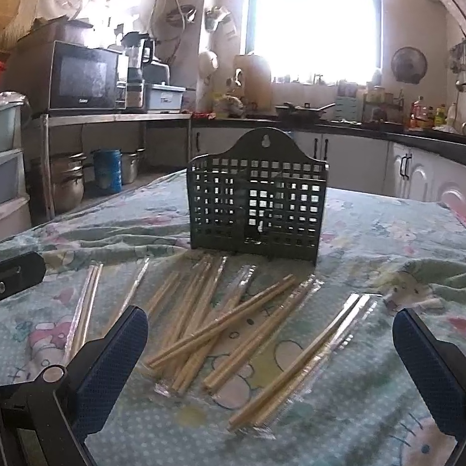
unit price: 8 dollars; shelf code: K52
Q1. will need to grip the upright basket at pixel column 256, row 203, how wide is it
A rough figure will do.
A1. Approximately 17 centimetres.

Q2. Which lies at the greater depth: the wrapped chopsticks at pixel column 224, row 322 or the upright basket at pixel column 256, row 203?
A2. The upright basket is farther.

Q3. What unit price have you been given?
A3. 8 dollars

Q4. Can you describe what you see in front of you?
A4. Many pairs of chopsticks, several in clear plastic wrappers, are scattered between my gripper's jaws. A dark plastic basket with a grid of holes stands behind them. Farther back there is a kitchen with a microwave, white cabinets and a bright window.

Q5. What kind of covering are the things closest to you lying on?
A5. A patterned, pale green-blue cloth

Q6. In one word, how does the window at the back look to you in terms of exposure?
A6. Overexposed

